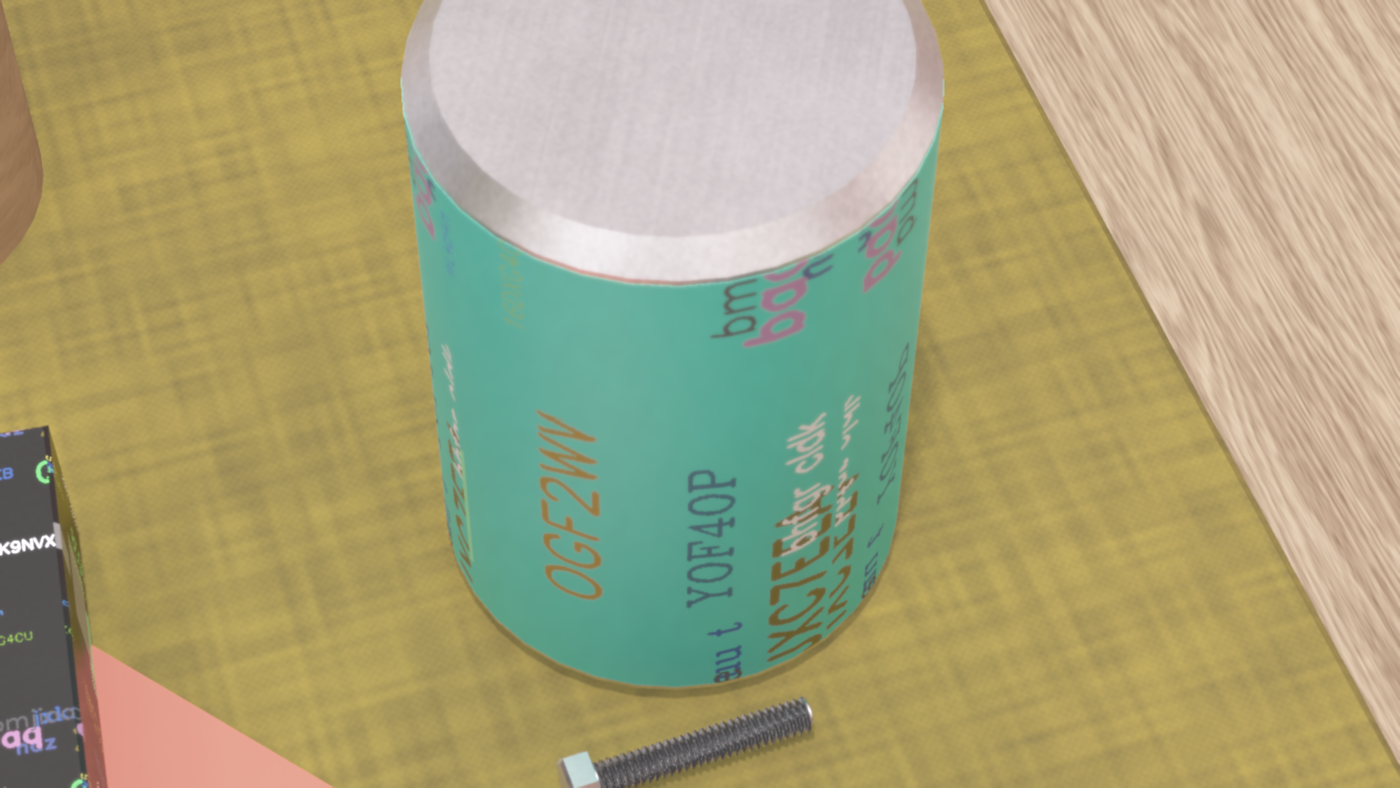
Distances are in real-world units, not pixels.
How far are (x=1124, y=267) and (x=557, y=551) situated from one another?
134 millimetres

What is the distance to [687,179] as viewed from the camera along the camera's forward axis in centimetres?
38.3

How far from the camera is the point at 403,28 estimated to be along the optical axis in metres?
0.549

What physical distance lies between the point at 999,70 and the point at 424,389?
127 millimetres

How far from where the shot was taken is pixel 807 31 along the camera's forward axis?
39.9cm

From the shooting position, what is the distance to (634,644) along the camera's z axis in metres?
0.449

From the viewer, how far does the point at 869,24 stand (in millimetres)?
400

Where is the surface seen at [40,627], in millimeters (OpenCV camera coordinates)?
(-97, 34, 432)

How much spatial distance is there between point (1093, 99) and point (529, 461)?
39.27 inches

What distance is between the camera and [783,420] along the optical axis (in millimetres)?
408

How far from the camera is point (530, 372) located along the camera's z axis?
1.320ft

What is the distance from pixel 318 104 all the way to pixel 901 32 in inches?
6.69

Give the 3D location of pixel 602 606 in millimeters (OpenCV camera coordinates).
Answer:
(-15, 32, 443)

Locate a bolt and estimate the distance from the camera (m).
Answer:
(688, 749), 0.450 m

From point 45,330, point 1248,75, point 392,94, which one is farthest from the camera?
point 1248,75

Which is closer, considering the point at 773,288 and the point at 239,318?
the point at 773,288

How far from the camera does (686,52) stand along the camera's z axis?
396 millimetres

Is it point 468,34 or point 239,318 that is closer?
point 468,34
